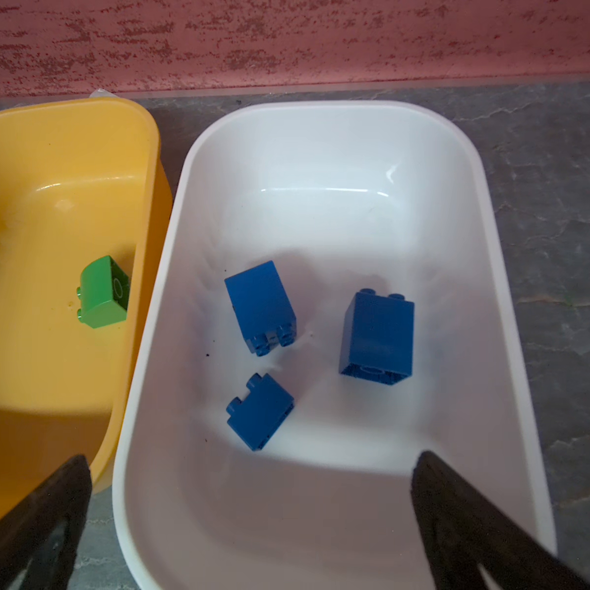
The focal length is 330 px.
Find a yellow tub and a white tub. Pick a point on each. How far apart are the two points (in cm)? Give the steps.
Yellow tub: at (10, 255), depth ≈ 26.6 cm
White tub: at (316, 153), depth ≈ 22.9 cm
Gap across the image ≈ 24.5 cm
Depth gap = 26.6 - 22.9 = 3.7 cm
Distance = √(gap across the image² + depth gap²) = √(24.5² + 3.7²) = 24.8 cm
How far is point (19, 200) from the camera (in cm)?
27.9
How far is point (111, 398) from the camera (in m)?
0.21
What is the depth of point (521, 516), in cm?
12.1
